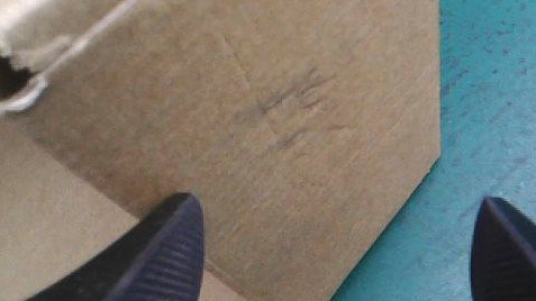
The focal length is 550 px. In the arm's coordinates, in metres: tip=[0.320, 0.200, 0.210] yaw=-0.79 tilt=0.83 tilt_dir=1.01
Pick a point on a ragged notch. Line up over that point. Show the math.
Ragged notch: at (17, 85)
Where the gripper would land: (403, 294)
Gap right in the image ≈ -0.035 m
Gap up in the image ≈ 0.010 m
Image right, in the arm's axes = (cos(yaw), sin(yaw)) = (cos(-0.79), sin(-0.79)) = (0.704, -0.710)
Image up, in the arm's axes = (-sin(yaw), cos(yaw)) = (0.710, 0.704)
Move = gap right × image right + gap up × image up = -0.035 × (0.704, -0.710) + 0.010 × (0.710, 0.704) = (-0.018, 0.032) m
Target = tip + move = (0.320, 0.200) + (-0.018, 0.032) = (0.302, 0.232) m
Distance to move = √((-0.018)² + 0.032²) = 0.037 m
Already lined up (within 0.02 m)? 0.037 ≥ 0.02, so no
